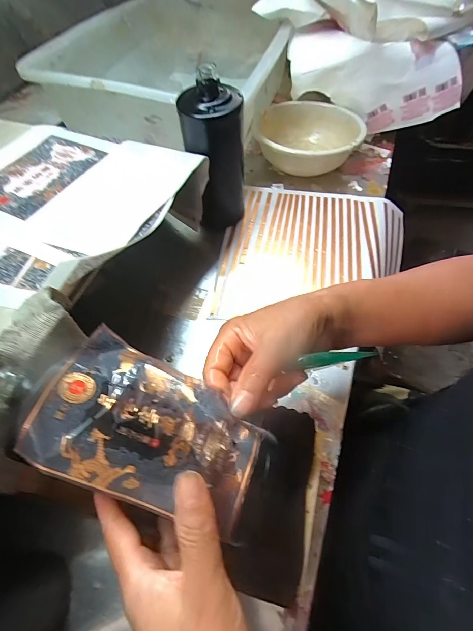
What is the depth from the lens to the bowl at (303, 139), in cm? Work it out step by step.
Edge pixels: (255, 135), (366, 135)
Physical size parallel to the image plane ≈ 20.9 cm
Size in pixels = 366 − 255 = 111 px
Focal length ≈ 320 px
Distance from the camera = focal length × physical size ÷ size in pixels = 320 × 20.9 ÷ 111 = 60.3 cm
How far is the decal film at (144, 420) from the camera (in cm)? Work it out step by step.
Edge pixels: (45, 384), (244, 501)
Physical size parallel to the image plane ≈ 14.5 cm
Size in pixels = √((244 − 45)² + (501 − 384)²) = 231 px
Distance from the camera = focal length × physical size ÷ size in pixels = 320 × 14.5 ÷ 231 = 20.1 cm
